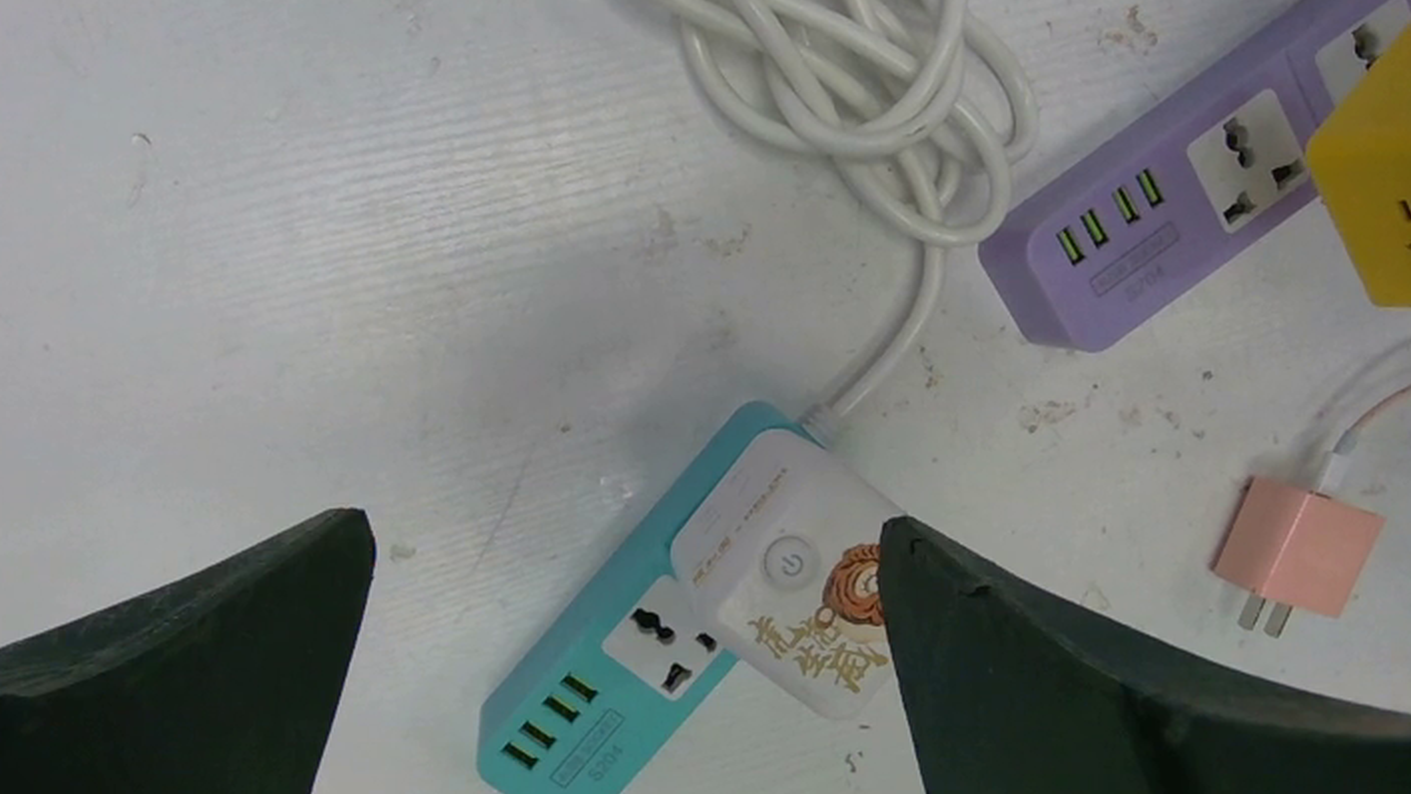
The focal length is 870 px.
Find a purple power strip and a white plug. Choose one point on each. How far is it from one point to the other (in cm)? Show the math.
Purple power strip: at (1088, 298), depth ≈ 27.9 cm
White plug: at (777, 543), depth ≈ 22.2 cm
Difference in the image plane ≈ 13.1 cm
Depth difference = 27.9 − 22.2 = 5.7 cm
Straight-line distance = √(difference in the image plane² + depth difference²) = √(13.1² + 5.7²) = 14.3 cm
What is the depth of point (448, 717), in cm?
31.8
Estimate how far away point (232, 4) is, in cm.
25.9
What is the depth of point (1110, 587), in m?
0.338
